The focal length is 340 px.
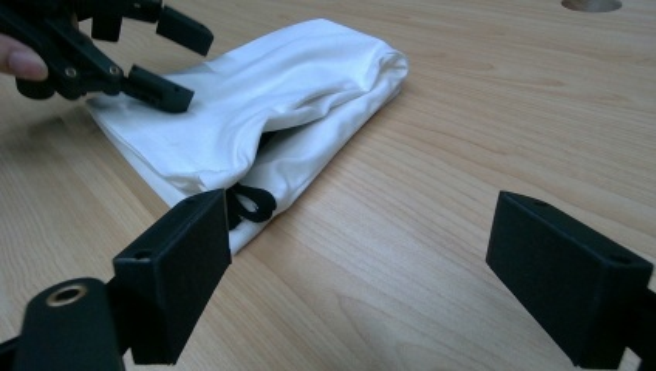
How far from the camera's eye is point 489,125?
216mm

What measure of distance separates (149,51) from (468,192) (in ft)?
1.200

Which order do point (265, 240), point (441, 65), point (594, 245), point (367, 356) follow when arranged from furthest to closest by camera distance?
point (441, 65)
point (265, 240)
point (367, 356)
point (594, 245)

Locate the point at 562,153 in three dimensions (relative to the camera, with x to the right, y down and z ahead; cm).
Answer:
(13.5, -1.8, 19.2)

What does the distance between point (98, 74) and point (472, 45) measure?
0.288m

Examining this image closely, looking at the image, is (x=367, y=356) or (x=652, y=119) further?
(x=652, y=119)

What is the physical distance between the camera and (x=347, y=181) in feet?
0.640

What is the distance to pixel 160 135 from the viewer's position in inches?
8.50

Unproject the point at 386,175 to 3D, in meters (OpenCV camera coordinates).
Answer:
(0.034, -0.006, 0.196)

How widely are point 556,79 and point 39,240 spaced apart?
354 millimetres

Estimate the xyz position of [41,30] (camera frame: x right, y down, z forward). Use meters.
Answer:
(-0.165, -0.089, 0.192)

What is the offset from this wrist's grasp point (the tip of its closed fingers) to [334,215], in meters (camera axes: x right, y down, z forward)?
(-0.005, 0.010, 0.066)

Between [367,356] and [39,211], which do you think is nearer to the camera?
[367,356]

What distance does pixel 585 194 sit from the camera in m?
0.170

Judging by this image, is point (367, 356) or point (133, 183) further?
point (133, 183)

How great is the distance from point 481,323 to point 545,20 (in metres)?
0.313

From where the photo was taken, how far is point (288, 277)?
0.512 feet

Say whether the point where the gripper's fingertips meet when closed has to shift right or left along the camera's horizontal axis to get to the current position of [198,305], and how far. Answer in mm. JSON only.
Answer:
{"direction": "left", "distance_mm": 39}

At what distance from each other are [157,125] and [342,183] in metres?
0.132

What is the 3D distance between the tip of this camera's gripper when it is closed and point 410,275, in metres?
0.058

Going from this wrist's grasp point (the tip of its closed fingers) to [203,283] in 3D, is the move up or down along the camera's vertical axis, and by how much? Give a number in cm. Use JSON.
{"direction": "down", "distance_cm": 1.7}

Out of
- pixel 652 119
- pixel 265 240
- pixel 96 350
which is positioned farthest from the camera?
pixel 652 119

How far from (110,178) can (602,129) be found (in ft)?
1.028

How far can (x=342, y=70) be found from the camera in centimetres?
23.4

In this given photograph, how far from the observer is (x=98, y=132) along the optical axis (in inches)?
10.48

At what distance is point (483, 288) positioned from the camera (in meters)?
0.142

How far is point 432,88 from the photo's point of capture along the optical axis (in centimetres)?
25.3
